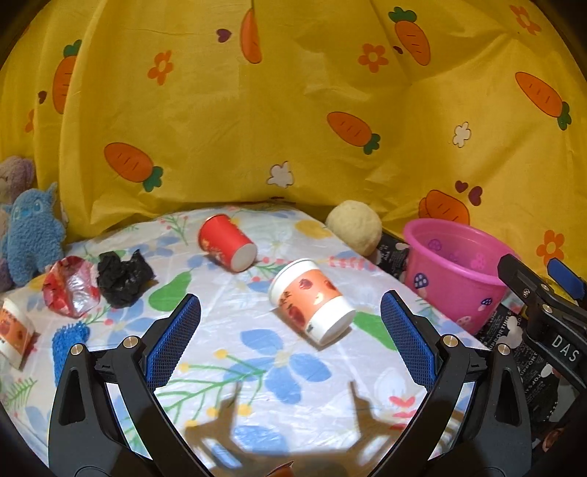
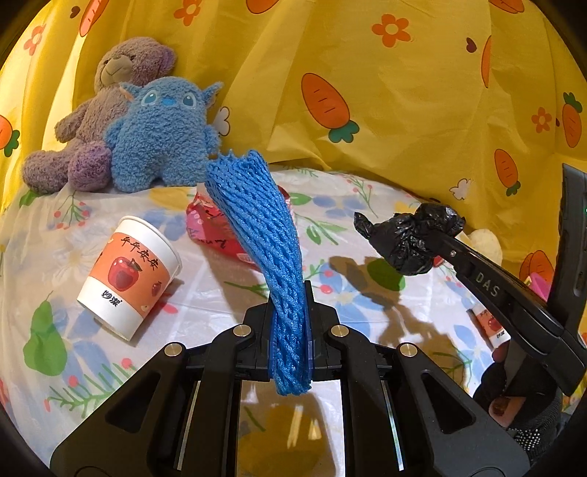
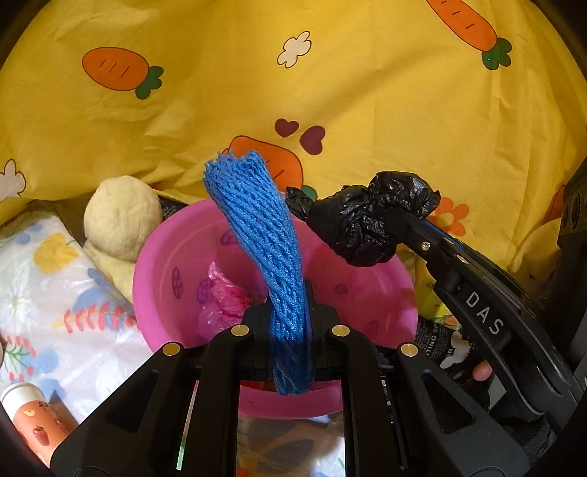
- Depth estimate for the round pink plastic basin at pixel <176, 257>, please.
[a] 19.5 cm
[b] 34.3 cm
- a
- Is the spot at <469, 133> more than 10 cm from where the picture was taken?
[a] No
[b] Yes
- b
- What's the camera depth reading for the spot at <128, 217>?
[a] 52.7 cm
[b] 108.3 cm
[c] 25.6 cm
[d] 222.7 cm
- c
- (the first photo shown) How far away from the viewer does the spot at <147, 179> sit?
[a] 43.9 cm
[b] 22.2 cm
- a
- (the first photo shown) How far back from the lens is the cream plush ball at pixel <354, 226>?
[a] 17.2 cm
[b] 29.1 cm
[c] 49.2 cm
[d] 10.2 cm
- c
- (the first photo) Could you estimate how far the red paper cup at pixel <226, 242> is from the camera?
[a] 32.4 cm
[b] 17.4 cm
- a
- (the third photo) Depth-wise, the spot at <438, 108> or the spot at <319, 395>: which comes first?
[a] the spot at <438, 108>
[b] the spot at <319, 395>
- b
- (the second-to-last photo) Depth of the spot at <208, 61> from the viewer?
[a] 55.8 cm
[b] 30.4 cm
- b
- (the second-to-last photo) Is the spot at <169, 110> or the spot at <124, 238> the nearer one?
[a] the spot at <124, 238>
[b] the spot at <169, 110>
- a
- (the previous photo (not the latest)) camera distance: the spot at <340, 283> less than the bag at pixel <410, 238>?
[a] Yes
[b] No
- b
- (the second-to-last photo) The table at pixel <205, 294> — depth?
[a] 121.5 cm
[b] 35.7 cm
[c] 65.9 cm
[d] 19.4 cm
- d
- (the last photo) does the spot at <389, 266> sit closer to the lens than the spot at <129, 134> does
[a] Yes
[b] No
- a
